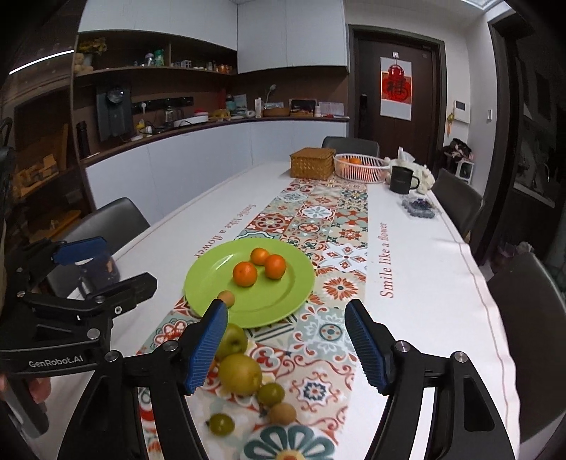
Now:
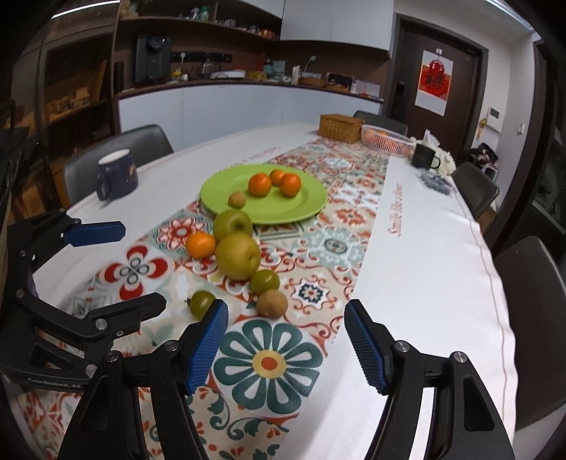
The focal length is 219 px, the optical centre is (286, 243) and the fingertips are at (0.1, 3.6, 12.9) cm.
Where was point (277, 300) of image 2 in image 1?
[286, 414]
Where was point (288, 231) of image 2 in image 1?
[281, 326]
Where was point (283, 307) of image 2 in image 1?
[292, 417]
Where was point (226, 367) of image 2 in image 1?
out of view
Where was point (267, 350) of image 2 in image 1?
[286, 450]
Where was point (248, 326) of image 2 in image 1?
[265, 432]
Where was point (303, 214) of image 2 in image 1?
[294, 306]
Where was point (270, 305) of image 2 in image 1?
[281, 419]
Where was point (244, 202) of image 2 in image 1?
[233, 300]
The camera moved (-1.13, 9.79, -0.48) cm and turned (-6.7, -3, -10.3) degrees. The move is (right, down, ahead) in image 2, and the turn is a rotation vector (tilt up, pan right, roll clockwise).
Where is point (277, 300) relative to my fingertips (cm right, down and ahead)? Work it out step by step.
In image 1: (286, 414)
Lens distortion: too large to triangulate
Depth by eye ~ 19.5 cm
Right of the camera = (x - centre x) * depth / focal length = (277 - 286) * 19.5 / 219 = -0.8 cm
Down from the camera = (y - centre y) * depth / focal length = (300 - 243) * 19.5 / 219 = 5.1 cm
Offset = (right, down, depth) - fingertips = (-0.8, 5.1, 19.5) - (0.1, 3.6, 12.9) = (-0.9, 1.5, 6.6) cm
Between the fingers? no
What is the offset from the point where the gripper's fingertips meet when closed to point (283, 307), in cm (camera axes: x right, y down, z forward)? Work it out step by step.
In image 1: (292, 417)
Lens distortion: too large to triangulate
Depth by eye ~ 19.6 cm
Right of the camera ~ -0.3 cm
Down from the camera ~ 5.9 cm
Offset = (right, down, depth) - fingertips = (-0.3, 5.9, 19.6) - (0.1, 3.6, 12.9) = (-0.4, 2.3, 6.7) cm
Between the fingers? no
